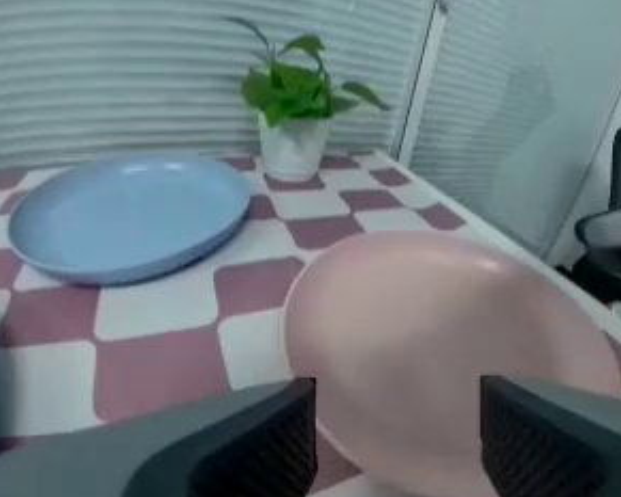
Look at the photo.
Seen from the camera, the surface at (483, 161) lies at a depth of 78.8 centimetres.
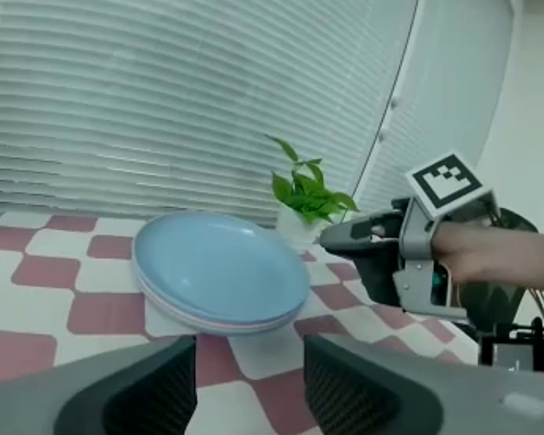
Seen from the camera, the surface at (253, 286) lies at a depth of 34.9 centimetres.
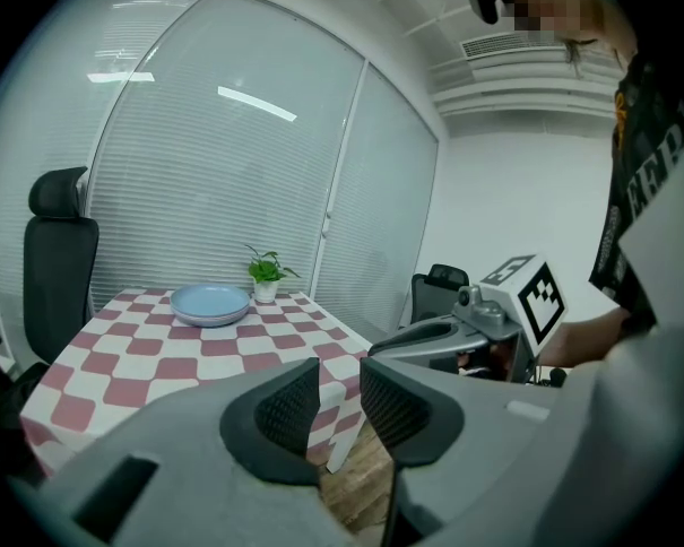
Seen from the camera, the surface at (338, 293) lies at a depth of 107.7 centimetres.
